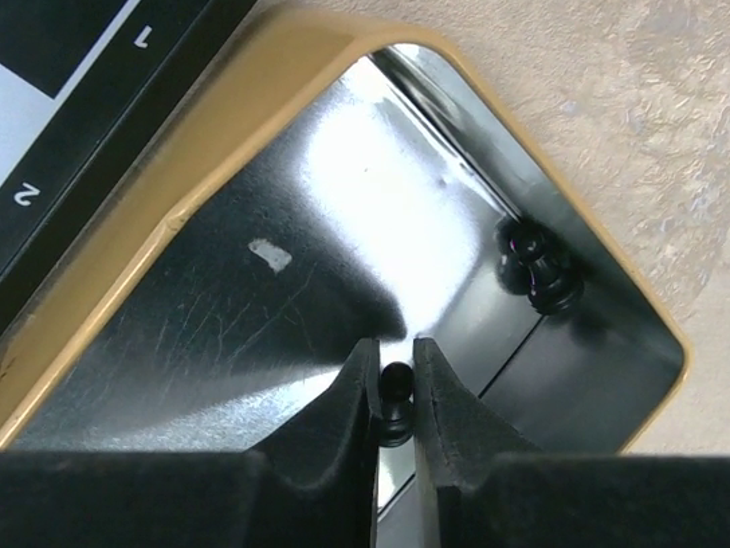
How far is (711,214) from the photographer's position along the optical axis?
0.622ft

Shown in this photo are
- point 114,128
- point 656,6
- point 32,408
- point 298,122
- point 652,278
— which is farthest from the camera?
point 652,278

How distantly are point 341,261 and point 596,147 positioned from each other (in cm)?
7.9

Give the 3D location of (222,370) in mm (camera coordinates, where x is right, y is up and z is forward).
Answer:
(-34, -23, 140)

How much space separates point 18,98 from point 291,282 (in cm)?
6.5

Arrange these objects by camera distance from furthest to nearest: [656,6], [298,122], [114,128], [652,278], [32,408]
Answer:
[652,278] > [656,6] > [298,122] > [114,128] > [32,408]

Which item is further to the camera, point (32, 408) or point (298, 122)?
point (298, 122)

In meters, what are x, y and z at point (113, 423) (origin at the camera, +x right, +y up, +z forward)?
(-0.057, -0.034, 0.134)

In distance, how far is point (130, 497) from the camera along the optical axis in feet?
0.108

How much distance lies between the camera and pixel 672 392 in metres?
0.132

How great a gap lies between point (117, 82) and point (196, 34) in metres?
0.015

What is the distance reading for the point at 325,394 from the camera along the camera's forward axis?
102 millimetres

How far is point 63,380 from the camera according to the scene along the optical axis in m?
0.125

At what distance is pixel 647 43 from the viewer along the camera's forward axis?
0.494ft

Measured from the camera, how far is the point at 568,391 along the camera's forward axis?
15.3 centimetres

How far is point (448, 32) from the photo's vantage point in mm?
129

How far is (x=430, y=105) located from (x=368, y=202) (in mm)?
26

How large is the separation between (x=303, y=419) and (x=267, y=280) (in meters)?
0.050

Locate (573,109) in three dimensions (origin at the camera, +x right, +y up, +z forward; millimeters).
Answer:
(55, 43, 150)

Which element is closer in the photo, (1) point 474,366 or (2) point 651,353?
(2) point 651,353

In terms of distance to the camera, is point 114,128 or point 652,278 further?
point 652,278

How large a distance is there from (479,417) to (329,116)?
0.229ft

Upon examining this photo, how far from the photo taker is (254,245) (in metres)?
0.130
